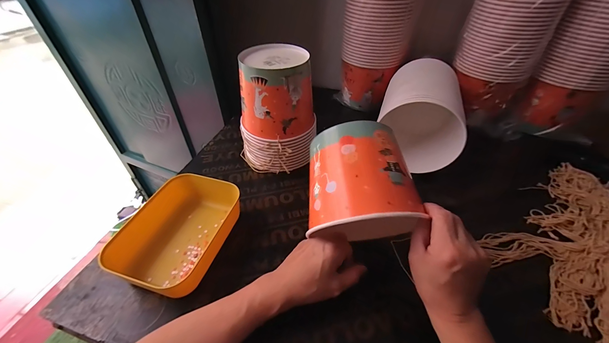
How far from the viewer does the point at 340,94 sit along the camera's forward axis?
78.0 centimetres

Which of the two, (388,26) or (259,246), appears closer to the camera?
(259,246)

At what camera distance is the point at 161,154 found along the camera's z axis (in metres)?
1.097

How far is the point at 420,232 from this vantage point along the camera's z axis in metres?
0.302

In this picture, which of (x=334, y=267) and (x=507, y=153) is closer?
(x=334, y=267)

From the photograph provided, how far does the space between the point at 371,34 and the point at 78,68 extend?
1038 mm

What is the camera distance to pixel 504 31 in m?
0.528

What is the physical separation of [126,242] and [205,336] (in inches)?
8.12

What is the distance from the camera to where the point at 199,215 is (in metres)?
0.460

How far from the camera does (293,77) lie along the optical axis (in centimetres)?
44.3

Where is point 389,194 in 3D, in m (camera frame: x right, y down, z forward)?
(0.098, 0.026, 0.294)

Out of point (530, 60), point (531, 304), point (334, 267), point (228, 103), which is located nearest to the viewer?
point (334, 267)

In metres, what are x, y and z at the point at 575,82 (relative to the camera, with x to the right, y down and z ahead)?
(0.583, -0.190, 0.549)

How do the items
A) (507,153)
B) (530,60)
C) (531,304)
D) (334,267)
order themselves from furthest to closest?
(507,153) > (530,60) > (531,304) > (334,267)

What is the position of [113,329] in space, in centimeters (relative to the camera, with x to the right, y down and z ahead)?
(-24.9, 20.6, 33.3)

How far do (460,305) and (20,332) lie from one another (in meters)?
1.656

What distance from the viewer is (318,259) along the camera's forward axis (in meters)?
0.311

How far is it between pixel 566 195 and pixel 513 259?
203mm

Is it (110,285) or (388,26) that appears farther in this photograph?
(388,26)

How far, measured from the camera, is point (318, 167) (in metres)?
0.346

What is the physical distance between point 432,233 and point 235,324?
0.241m

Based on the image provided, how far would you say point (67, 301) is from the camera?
358 millimetres

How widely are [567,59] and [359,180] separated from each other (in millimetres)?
588
